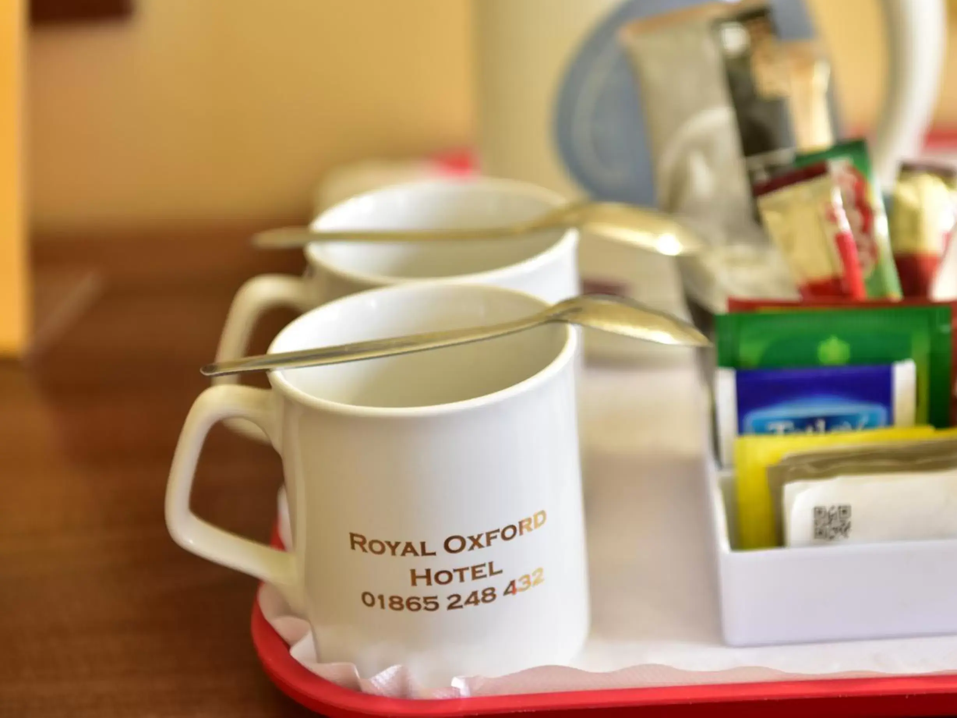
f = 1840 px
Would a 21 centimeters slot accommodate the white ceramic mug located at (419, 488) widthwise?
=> yes
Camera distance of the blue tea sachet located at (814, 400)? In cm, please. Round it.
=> ~53 centimeters
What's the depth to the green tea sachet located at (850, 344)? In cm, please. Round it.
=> ~53 centimeters
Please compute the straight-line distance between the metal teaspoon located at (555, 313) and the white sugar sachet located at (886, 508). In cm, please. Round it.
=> ~10 centimeters
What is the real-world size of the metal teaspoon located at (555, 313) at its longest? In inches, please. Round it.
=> ~5 inches
